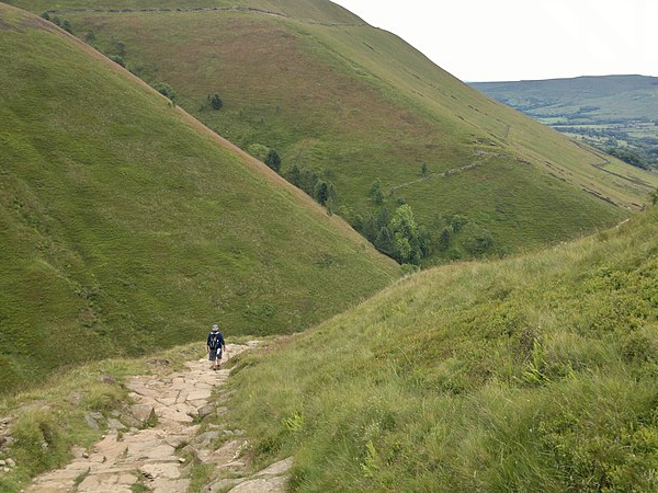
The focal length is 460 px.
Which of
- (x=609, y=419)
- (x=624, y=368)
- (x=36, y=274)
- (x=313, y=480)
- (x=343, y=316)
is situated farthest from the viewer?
(x=36, y=274)

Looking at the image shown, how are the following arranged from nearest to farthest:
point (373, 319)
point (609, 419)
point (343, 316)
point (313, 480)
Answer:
1. point (609, 419)
2. point (313, 480)
3. point (373, 319)
4. point (343, 316)

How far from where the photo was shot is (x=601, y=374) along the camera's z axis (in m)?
6.93

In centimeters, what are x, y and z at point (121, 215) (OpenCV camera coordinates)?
(-2554, -384, 5764)

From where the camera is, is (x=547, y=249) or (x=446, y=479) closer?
(x=446, y=479)

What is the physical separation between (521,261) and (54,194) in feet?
184

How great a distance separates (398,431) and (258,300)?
155 feet

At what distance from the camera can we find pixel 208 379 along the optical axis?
75.9ft

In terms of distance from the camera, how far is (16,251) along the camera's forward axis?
47.4 m

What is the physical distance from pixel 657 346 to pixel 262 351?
22.1 m

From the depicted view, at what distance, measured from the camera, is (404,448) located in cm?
736

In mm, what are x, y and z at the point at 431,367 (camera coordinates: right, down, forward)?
(2433, 2868, 10772)

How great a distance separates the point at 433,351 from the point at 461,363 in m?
1.66

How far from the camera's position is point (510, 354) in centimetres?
946

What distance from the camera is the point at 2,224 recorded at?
4931 centimetres

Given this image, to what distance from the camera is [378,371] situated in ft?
39.7

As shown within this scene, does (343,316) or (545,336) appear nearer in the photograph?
(545,336)

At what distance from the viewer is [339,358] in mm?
15513

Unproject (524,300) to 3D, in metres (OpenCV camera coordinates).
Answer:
(5.13, 1.42, 11.82)

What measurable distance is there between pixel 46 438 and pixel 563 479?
14341mm

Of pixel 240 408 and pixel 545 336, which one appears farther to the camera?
pixel 240 408

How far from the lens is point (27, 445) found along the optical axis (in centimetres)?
1338

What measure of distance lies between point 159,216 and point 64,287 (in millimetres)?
16277
